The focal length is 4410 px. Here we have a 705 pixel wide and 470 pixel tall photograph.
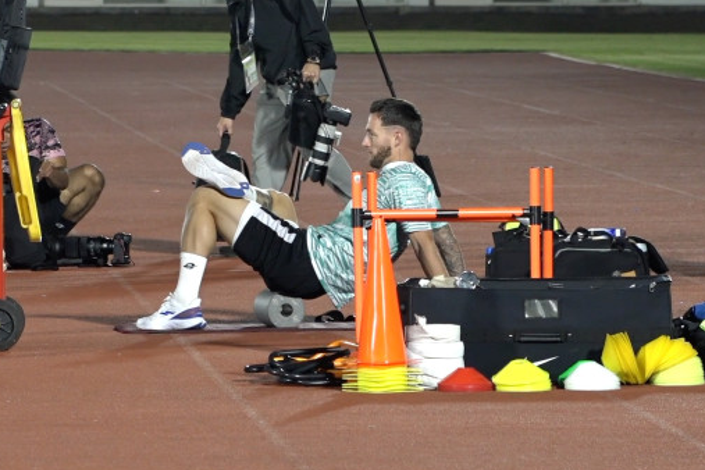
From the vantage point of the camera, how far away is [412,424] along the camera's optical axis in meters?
16.8

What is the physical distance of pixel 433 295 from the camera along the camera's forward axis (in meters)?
18.5

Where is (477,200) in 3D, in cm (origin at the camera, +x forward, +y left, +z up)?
(3569, -101, 28)

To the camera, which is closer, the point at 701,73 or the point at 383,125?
the point at 383,125

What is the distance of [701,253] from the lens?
28.4m

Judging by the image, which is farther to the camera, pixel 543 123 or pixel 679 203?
pixel 543 123

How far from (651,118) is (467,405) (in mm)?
34765

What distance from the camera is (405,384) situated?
18.2m

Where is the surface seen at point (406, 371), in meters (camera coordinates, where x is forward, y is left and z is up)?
(18.22, -0.22, -0.57)

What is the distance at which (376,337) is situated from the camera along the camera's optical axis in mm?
18140

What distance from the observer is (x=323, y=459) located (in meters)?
15.5

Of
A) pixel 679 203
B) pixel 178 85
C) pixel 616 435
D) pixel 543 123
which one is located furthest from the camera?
pixel 178 85

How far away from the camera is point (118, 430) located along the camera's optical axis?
16.6m

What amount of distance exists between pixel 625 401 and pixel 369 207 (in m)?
1.84

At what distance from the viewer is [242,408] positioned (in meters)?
17.6

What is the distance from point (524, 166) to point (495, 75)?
26.5 metres

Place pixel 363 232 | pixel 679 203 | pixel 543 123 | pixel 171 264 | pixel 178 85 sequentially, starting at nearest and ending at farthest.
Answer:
pixel 363 232
pixel 171 264
pixel 679 203
pixel 543 123
pixel 178 85

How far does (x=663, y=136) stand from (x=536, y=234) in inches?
1124

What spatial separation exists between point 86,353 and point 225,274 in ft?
20.9

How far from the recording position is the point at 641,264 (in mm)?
19734

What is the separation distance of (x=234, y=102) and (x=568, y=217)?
6.20 metres

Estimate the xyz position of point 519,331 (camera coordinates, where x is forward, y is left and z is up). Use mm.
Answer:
(18499, -700, -406)

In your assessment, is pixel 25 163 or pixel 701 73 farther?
pixel 701 73
